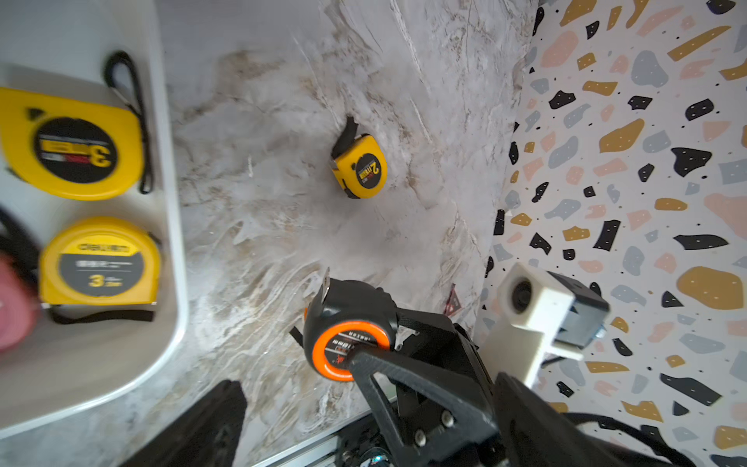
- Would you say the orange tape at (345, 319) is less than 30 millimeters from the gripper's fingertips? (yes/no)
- No.
